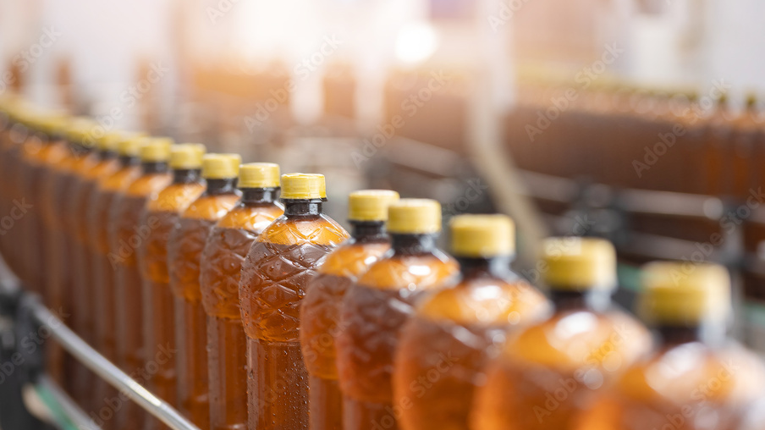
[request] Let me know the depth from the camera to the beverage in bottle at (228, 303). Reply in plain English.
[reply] It's 89.8 cm away.
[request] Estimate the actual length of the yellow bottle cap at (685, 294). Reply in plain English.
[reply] Roughly 3.4 cm at its longest.
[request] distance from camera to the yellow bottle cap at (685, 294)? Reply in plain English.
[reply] Approximately 56.8 cm.
